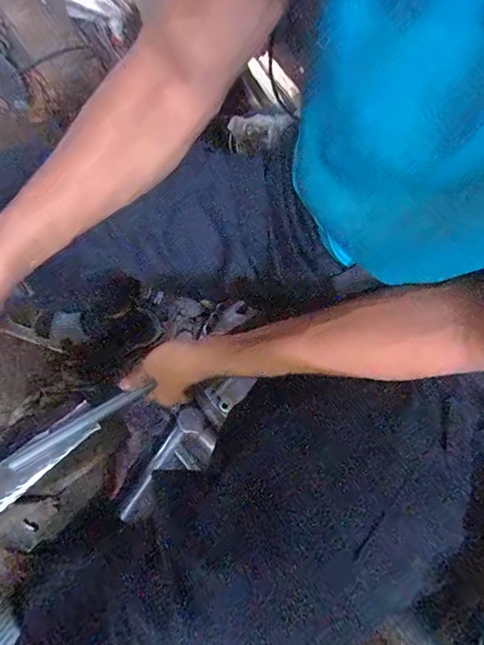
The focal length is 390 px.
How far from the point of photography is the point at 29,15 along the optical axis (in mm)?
1057

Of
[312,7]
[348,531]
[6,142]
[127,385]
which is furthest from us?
[6,142]

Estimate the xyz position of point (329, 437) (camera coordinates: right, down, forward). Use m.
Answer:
(0.146, 0.192, 0.678)

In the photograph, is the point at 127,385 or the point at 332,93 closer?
the point at 332,93

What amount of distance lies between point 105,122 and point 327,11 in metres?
0.174

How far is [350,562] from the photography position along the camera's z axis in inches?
22.10

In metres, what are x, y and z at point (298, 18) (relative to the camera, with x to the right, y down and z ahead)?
(0.039, -0.210, 0.262)

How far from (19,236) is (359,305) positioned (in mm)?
285

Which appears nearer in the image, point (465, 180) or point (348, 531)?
point (465, 180)

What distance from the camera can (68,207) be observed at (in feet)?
1.002

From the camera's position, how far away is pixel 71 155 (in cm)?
29.5

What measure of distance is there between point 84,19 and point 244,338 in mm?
1172

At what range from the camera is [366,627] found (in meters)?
0.509

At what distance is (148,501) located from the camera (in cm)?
74.3

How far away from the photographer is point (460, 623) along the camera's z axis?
1.573ft

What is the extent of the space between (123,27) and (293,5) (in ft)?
3.850

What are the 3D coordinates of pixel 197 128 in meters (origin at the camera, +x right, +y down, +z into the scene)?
(-0.038, -0.168, 0.328)

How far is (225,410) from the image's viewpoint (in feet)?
2.660

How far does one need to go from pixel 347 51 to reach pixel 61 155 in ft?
0.740

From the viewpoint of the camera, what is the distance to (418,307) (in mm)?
316

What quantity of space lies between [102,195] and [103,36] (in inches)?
44.46

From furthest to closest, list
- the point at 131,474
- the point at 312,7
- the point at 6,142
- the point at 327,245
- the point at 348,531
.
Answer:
the point at 6,142, the point at 131,474, the point at 348,531, the point at 327,245, the point at 312,7
